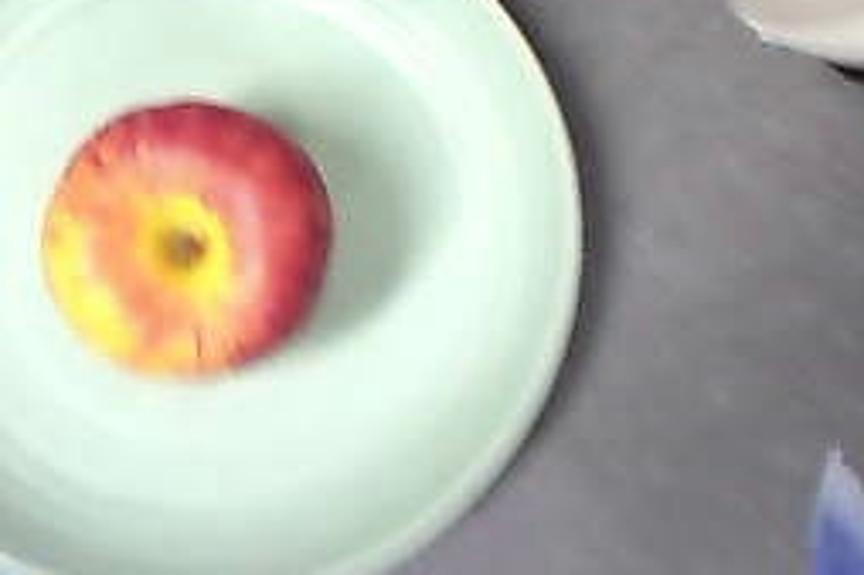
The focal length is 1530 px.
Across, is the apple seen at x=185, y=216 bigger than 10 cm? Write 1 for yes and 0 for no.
0
